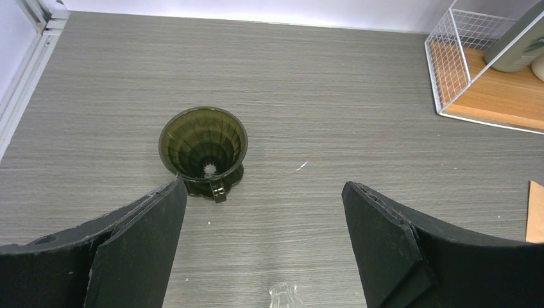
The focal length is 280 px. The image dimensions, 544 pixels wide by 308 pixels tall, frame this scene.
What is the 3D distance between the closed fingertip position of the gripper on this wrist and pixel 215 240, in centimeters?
24.2

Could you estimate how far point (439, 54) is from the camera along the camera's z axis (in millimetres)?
566

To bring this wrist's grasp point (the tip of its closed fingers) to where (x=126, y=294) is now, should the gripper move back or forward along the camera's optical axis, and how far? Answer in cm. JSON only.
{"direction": "back", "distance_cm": 6.3}

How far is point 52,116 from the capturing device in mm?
423

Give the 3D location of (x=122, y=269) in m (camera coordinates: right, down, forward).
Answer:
(-0.046, 0.035, 0.083)

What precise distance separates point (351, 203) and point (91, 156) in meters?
0.399

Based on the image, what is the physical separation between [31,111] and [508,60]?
2.767ft

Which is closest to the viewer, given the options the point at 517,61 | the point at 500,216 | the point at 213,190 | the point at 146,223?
the point at 146,223

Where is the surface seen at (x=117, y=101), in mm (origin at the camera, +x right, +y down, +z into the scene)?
(-251, -87, 448)

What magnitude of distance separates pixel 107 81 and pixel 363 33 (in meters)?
0.508

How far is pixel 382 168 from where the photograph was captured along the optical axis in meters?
0.438

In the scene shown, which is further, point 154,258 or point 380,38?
point 380,38

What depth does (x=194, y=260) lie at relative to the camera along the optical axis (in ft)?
1.140

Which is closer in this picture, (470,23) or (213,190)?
(213,190)

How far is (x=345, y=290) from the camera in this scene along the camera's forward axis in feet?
1.144

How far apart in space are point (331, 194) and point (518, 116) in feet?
1.303

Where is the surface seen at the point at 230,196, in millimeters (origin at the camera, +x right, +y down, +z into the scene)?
(-58, 58, 392)

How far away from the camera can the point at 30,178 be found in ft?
1.229

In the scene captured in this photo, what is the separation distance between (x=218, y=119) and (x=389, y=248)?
0.992 feet

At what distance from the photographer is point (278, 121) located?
1.510 feet

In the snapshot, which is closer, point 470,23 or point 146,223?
point 146,223

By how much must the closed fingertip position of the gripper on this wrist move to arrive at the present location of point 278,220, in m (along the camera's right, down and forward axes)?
(0.012, 0.072, 0.233)

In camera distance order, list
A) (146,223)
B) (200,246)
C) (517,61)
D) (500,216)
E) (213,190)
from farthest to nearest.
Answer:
(517,61) > (500,216) > (200,246) > (213,190) > (146,223)

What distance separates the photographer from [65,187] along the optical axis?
373mm

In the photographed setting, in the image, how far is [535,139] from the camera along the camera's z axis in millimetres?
498

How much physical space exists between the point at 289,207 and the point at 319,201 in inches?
1.84

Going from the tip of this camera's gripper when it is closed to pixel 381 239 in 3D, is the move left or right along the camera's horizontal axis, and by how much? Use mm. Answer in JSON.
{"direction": "right", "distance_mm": 43}
